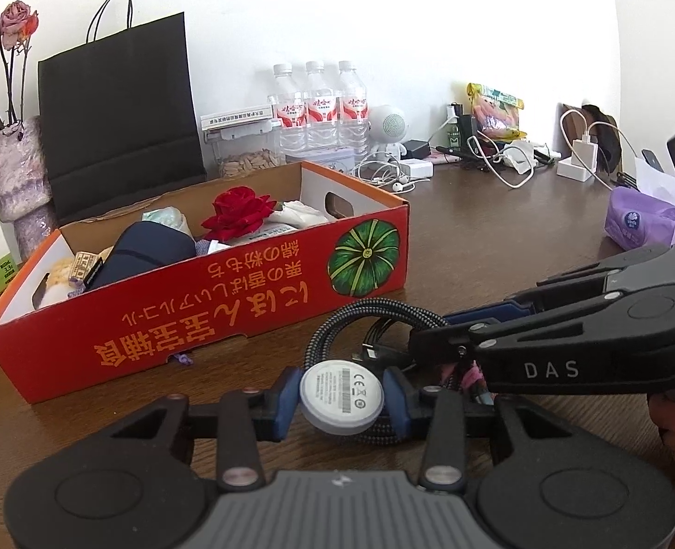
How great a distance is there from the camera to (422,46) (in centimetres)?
64.2

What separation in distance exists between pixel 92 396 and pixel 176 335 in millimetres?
81

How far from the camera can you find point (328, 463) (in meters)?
0.148

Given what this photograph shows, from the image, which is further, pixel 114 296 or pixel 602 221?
pixel 602 221

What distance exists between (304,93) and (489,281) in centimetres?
48.5

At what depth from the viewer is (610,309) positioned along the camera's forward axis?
0.298 feet

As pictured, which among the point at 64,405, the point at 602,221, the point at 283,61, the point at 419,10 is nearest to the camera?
the point at 64,405

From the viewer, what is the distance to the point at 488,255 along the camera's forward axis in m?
0.322

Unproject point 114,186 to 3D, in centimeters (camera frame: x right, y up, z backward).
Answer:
(-33.7, 13.6, -43.6)

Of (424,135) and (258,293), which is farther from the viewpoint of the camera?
(424,135)

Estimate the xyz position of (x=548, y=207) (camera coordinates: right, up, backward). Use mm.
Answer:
(320, 106, -451)

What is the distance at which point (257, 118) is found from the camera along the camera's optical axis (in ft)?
1.400

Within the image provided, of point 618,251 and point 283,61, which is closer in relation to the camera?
point 618,251

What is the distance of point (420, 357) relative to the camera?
0.576 feet

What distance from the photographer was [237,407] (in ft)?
0.284

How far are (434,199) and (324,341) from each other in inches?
14.63

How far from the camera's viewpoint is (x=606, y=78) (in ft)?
3.047

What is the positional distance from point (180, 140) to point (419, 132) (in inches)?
20.50

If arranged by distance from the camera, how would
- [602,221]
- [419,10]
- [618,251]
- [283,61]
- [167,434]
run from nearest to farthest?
[167,434], [618,251], [602,221], [283,61], [419,10]

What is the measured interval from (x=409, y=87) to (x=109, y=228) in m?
0.649

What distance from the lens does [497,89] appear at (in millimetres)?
765

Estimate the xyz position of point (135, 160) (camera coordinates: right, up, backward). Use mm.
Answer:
(-301, 172, -435)

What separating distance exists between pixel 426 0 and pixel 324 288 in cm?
75.8
